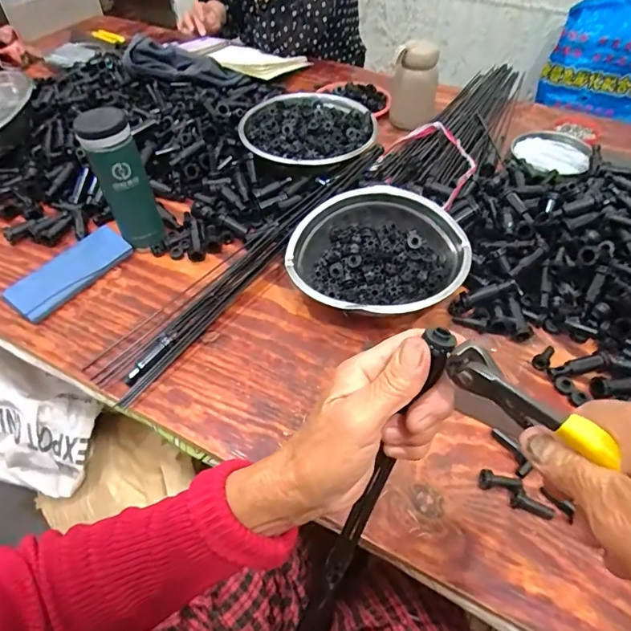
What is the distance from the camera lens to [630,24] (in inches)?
50.21

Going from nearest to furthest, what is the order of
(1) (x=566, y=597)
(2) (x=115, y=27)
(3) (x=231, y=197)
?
(1) (x=566, y=597)
(3) (x=231, y=197)
(2) (x=115, y=27)

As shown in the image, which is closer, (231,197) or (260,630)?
(260,630)

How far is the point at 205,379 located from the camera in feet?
1.725

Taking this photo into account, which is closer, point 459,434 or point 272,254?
point 459,434

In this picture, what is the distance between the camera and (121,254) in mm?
650

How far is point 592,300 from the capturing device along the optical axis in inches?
21.98

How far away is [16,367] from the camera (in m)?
0.908

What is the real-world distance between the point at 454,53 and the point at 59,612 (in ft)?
6.512

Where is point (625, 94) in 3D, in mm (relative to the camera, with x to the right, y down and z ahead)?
(939, -669, 1389)

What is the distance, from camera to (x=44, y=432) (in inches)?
32.47

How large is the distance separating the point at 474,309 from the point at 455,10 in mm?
1507

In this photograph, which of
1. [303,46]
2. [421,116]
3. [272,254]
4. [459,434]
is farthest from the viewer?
[303,46]

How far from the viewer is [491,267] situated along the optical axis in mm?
596

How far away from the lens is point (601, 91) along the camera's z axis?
1404mm

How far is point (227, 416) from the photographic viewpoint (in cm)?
49.5

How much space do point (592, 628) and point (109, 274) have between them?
656 mm

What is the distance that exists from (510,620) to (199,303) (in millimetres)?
454

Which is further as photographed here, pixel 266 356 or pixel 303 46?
pixel 303 46

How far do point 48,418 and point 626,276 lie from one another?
0.921m

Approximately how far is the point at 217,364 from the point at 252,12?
96.5 cm

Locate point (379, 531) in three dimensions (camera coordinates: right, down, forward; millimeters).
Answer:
(57, 194, 412)

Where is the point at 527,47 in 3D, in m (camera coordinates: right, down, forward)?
(0.725, -0.918, 1.575)
